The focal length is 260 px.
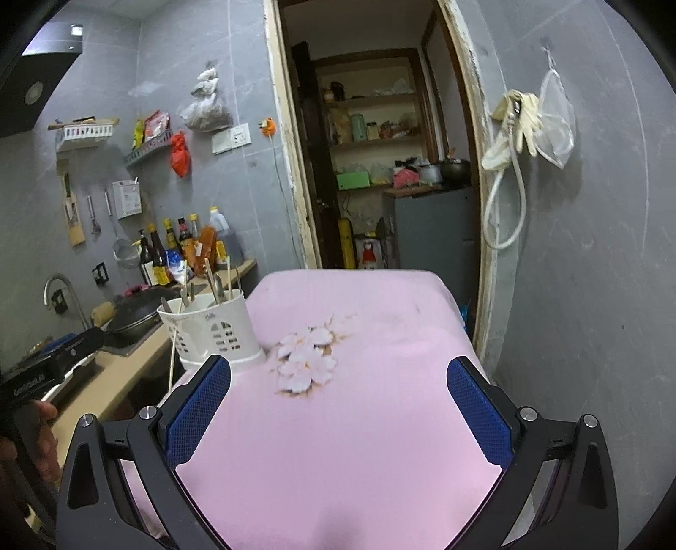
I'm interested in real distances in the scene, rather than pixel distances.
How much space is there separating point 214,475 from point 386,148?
2.279 m

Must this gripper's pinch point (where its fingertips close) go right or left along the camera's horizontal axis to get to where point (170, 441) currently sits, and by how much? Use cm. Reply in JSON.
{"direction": "left", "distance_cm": 5.1}

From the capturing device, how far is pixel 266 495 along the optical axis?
0.200 metres

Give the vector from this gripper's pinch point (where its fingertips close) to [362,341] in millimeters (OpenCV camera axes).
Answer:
(46, 64, 308)

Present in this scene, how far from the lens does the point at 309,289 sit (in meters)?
0.657

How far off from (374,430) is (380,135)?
2.158 meters

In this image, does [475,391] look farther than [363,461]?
No

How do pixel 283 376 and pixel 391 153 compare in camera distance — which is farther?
pixel 391 153

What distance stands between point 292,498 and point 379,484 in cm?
9.1

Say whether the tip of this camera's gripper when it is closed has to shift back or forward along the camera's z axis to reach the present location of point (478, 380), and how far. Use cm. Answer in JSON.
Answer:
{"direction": "back", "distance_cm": 4.6}

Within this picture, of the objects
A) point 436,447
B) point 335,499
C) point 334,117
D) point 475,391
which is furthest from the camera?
point 334,117

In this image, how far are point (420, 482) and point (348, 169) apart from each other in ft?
7.269

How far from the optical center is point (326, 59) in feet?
5.135

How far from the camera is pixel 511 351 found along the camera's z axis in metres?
0.926

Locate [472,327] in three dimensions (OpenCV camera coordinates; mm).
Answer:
(683, 225, 1160)

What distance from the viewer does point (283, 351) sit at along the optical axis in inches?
17.52

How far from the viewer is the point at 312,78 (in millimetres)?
1501

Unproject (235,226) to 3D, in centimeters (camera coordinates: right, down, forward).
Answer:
(-41.0, -23.0, 99.0)

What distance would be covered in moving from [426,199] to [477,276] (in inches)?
17.70

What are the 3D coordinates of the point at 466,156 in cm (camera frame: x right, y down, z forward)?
(77.2, -74.5, 126.6)

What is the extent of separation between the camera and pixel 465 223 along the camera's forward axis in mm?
1213

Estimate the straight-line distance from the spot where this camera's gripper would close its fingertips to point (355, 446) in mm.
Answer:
194

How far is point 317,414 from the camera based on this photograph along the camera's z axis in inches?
12.02

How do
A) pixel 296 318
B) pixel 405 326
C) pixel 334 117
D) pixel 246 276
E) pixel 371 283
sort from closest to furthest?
1. pixel 405 326
2. pixel 296 318
3. pixel 371 283
4. pixel 246 276
5. pixel 334 117

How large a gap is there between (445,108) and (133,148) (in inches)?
75.48

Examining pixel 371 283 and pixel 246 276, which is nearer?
pixel 371 283

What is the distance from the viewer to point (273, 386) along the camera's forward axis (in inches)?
14.26
